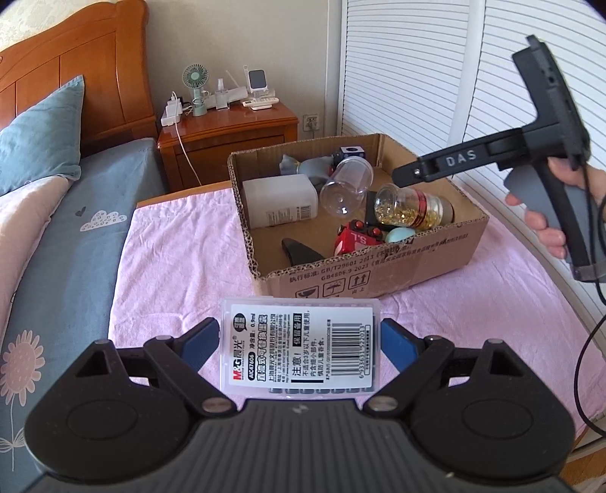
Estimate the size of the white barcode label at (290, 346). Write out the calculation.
Real size ~ 7.3 cm
Opposite edges: (229, 346), (372, 348)
Apparent size = sqrt((372 - 229)**2 + (348 - 346)**2) = 143 px
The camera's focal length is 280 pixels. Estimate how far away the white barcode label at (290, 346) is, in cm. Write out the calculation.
Distance = focal length * real size / apparent size = 280 * 7.3 / 143 = 14.3 cm
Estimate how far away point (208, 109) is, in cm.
99.0
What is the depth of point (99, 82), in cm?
69.4
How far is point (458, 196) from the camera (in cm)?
29.5
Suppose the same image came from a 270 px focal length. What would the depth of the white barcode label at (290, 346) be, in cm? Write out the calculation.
Distance = focal length * real size / apparent size = 270 * 7.3 / 143 = 13.8 cm
